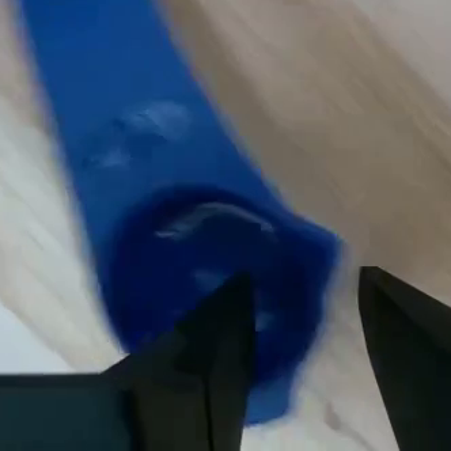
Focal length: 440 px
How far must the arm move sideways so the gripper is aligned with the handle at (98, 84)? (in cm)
Just about 5.0 cm left.
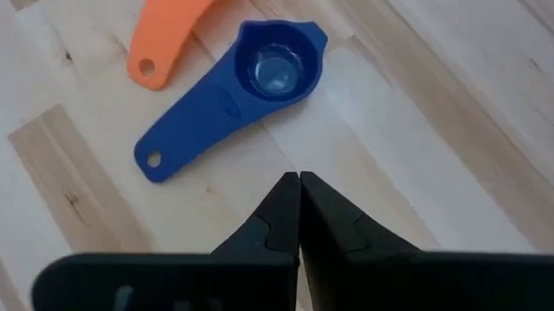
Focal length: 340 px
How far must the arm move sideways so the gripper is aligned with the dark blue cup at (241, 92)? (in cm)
Just about 2.6 cm left.
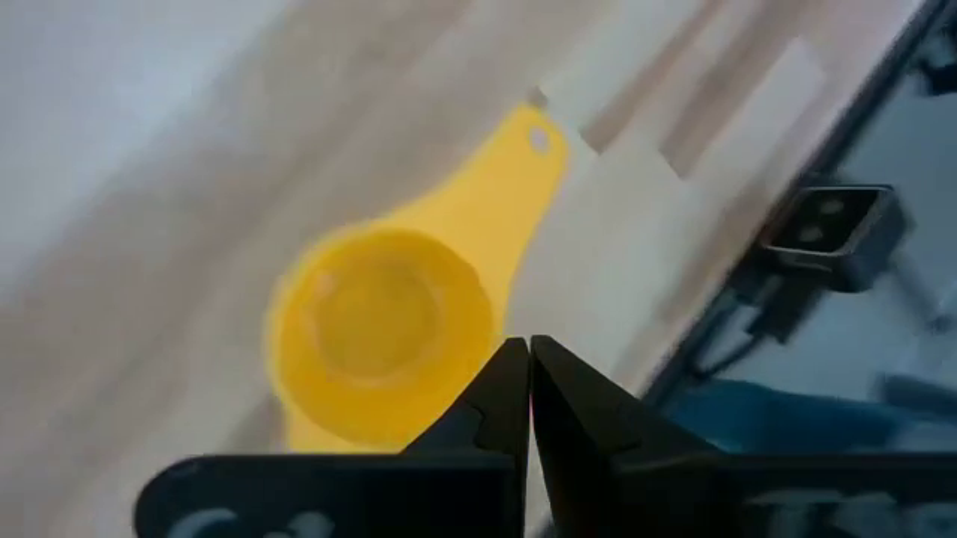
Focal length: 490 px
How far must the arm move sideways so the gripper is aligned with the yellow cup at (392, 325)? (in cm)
Just about 4.8 cm left.
